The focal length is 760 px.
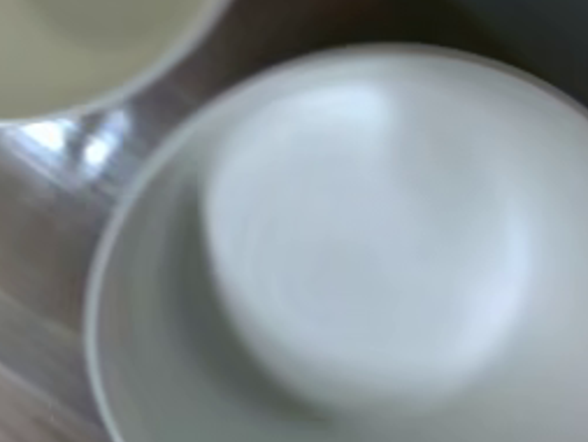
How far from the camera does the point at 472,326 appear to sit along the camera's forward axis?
205mm

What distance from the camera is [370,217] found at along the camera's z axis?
7.82 inches

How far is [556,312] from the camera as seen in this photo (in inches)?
7.48

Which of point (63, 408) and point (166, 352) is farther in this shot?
point (63, 408)

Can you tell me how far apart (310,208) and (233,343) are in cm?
4.5

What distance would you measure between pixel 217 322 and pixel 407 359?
0.052 metres

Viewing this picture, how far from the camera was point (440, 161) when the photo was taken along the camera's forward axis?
0.626ft

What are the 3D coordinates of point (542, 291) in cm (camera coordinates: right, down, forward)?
(5.9, 1.7, 19.3)

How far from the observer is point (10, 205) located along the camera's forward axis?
7.95 inches

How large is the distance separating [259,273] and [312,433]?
48mm

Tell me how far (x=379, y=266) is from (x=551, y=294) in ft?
0.135

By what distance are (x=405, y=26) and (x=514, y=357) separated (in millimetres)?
89

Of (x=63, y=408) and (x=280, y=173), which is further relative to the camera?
(x=63, y=408)

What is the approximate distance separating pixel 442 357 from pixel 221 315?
0.060 metres

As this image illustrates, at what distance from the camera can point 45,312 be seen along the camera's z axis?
211mm

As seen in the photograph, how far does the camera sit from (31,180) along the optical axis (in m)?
0.201

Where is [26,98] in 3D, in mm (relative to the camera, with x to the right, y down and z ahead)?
(-45, -20, 122)

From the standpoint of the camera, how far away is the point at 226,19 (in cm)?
19.5

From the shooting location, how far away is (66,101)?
117 mm

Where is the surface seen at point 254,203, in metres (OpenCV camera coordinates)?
(-0.011, -0.004, 0.197)
